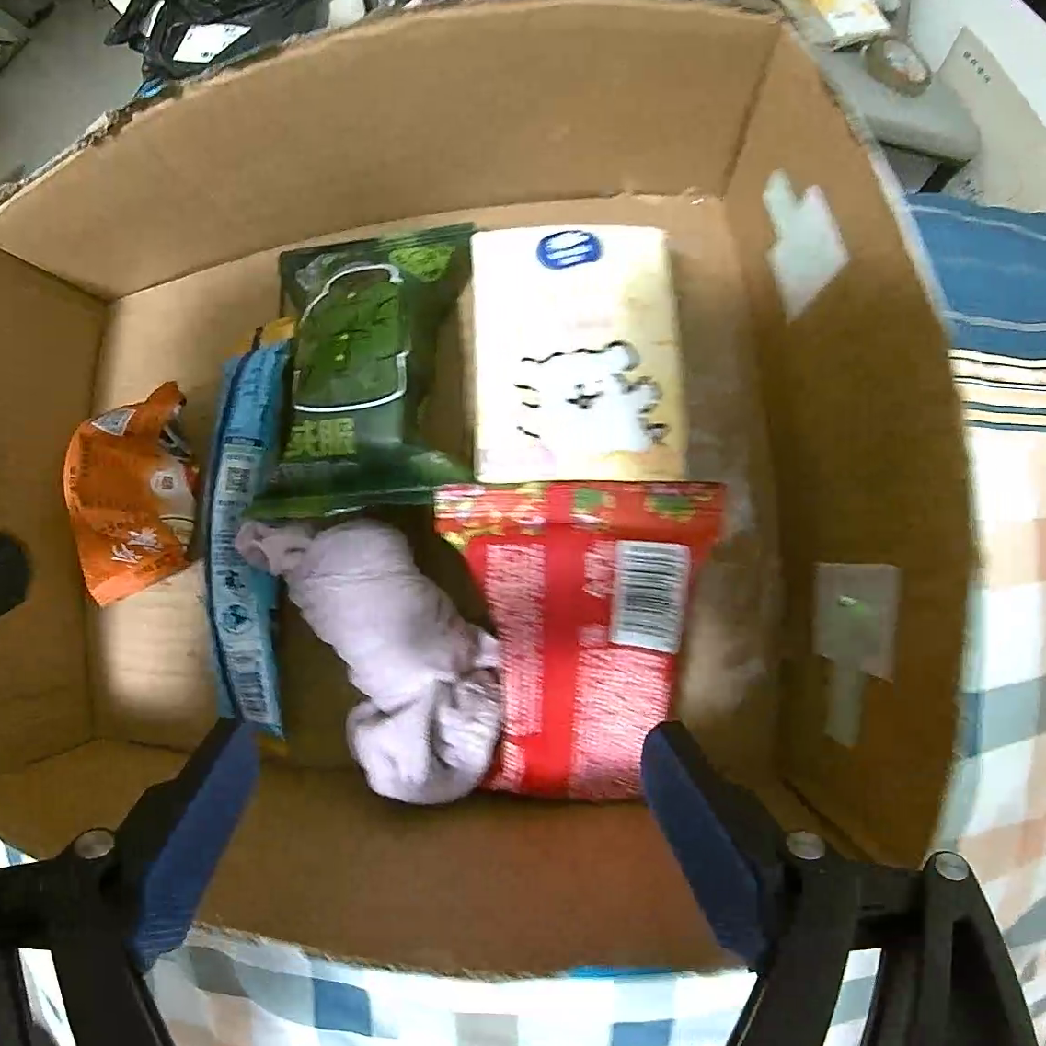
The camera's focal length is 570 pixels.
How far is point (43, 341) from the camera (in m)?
0.208
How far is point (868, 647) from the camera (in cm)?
12.1
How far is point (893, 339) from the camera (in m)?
0.096
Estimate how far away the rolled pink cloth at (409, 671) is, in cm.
18.2
